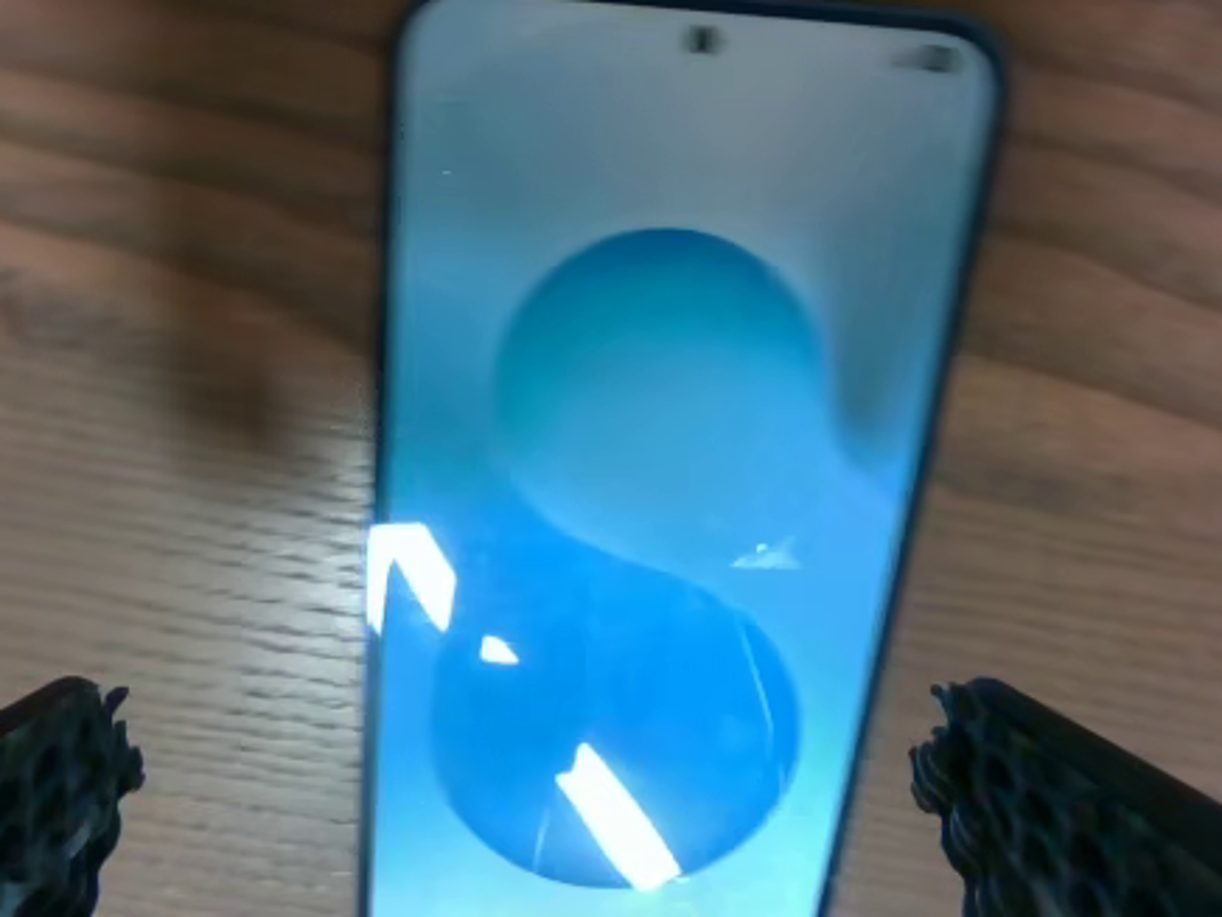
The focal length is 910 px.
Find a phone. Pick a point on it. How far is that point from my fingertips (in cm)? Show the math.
Where the fingertips would meet: pixel (508, 736), depth: about 9.5 cm
Phone: pixel (693, 161), depth: about 11.1 cm
Forward = object depth - fingertip depth = 11.1 - 9.5 = 1.6 cm
Right of the fingertips: about 2.3 cm
Down from the fingertips: about -6.5 cm
Total distance = sqrt(forward^2 + right^2 + down^2) = sqrt(1.6^2 + 2.3^2 + (-6.5)^2) = 7.1 cm
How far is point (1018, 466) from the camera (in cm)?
13.2
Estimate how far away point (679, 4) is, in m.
0.11
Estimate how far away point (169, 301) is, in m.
0.13
